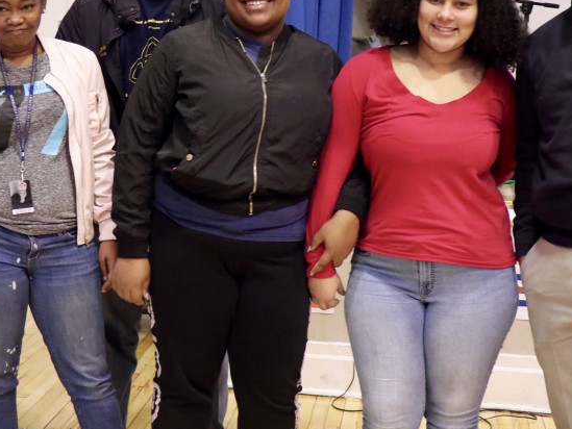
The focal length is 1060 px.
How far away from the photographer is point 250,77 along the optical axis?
95.0 inches

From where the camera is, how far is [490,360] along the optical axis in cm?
246

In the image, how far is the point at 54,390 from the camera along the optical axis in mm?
3938

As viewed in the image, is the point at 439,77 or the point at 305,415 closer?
the point at 439,77

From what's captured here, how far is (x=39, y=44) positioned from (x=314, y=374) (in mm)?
1815

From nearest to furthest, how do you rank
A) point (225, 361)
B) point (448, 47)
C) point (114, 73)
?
1. point (448, 47)
2. point (114, 73)
3. point (225, 361)

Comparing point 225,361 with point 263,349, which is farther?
point 225,361

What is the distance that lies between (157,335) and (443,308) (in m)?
0.67

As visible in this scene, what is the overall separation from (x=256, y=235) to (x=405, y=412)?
1.71 ft

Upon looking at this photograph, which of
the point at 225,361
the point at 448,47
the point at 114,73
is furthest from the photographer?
the point at 225,361

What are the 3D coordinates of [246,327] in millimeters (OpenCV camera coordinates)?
(-94, 264, 2497)

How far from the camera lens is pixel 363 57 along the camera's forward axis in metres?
2.46

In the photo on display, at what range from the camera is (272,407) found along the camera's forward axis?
8.35 ft

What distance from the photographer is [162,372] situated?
8.34 feet

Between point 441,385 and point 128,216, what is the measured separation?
809mm

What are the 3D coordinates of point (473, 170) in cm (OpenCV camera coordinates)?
(41, -10, 236)

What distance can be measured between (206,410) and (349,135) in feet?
2.49

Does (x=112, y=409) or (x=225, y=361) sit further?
(x=225, y=361)

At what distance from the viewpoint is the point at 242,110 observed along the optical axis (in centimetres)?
239

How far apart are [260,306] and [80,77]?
0.72 meters

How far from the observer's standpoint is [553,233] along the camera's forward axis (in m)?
2.44

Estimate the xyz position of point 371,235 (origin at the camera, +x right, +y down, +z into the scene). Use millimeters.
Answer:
(191, 47, 2430)

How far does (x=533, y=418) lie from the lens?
3816mm
